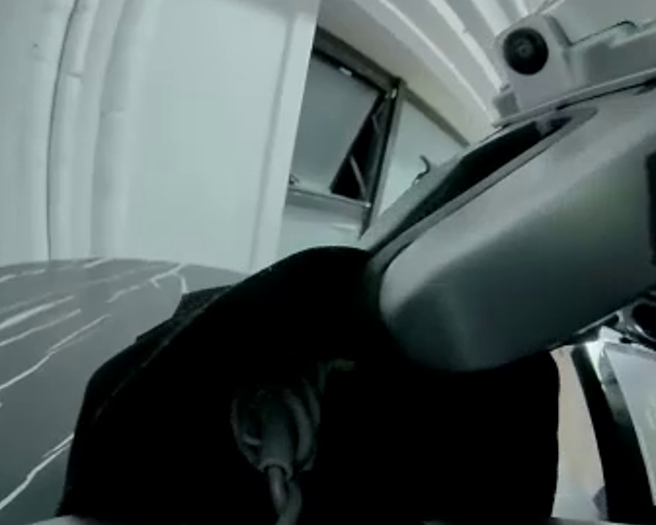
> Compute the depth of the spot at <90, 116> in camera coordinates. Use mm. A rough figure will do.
521 millimeters
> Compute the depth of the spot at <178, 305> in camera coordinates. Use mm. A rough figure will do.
328 millimeters
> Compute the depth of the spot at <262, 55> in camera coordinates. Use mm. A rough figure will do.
945 millimeters
